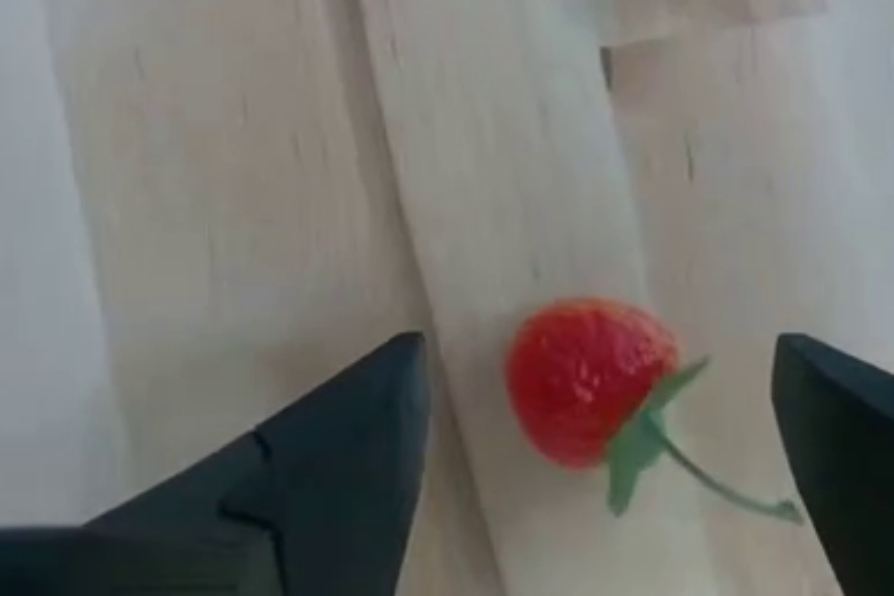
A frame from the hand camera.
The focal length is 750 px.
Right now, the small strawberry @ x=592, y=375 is 0.3 in from the gripper tips.
